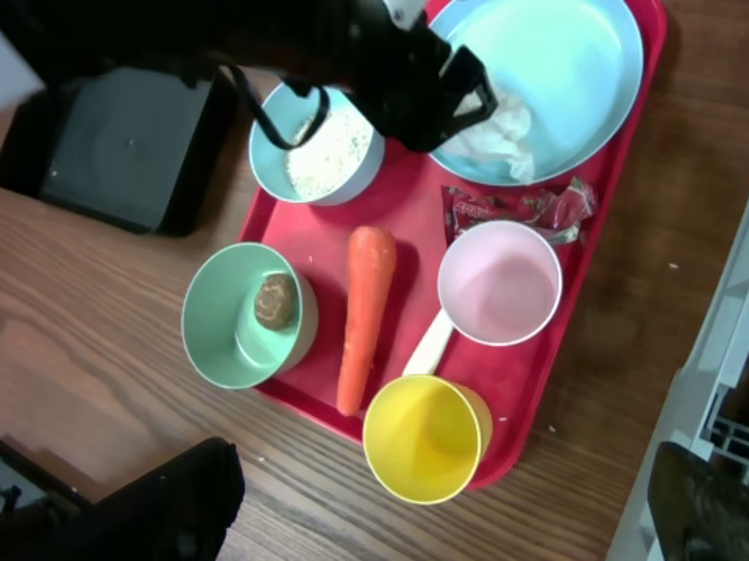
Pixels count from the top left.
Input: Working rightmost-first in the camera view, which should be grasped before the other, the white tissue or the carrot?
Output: the white tissue
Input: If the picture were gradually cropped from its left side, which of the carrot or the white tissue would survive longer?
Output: the white tissue
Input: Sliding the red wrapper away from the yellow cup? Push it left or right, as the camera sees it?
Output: right
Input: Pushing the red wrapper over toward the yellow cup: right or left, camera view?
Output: left
